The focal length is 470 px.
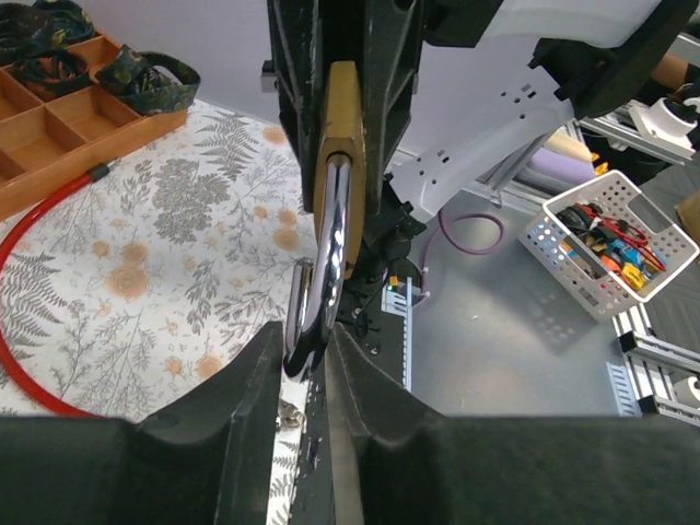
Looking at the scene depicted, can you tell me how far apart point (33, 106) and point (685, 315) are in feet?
9.291

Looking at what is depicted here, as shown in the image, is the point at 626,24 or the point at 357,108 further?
the point at 626,24

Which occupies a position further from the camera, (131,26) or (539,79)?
(131,26)

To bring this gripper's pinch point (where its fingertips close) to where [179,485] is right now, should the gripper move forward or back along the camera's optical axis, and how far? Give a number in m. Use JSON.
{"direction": "back", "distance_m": 0.109}

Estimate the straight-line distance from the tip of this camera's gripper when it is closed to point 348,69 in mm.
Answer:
98

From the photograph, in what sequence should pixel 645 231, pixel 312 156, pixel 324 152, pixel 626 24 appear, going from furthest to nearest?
pixel 645 231 → pixel 626 24 → pixel 312 156 → pixel 324 152

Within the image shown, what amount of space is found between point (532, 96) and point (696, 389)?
1.925 feet

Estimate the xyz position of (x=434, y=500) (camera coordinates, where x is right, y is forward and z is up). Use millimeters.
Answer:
(6, 32, -16)

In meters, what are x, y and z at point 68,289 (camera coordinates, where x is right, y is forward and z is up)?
(-0.313, 0.493, -0.030)

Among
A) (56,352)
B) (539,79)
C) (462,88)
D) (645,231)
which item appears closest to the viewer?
(56,352)

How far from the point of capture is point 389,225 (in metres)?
0.554

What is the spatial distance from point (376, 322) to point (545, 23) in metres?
0.384

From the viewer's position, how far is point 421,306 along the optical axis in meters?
0.679

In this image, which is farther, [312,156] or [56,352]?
[56,352]

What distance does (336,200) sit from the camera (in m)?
0.137

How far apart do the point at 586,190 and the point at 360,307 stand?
56.0 centimetres

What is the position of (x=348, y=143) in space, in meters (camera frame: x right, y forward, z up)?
(-0.001, 0.149, 0.037)

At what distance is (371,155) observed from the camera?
0.604ft

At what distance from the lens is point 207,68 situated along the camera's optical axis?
2.560ft

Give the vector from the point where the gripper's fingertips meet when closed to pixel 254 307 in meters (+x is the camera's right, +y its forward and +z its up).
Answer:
(-0.104, 0.427, -0.036)

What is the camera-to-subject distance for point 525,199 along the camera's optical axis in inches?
37.31

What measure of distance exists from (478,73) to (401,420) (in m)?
0.804

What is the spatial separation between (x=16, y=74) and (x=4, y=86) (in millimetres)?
26

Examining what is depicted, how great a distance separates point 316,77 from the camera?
0.185 metres

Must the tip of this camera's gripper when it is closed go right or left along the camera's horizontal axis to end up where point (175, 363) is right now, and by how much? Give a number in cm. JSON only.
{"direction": "left", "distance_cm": 17.5}

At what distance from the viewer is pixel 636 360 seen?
0.792 metres

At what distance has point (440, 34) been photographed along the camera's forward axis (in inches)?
12.11
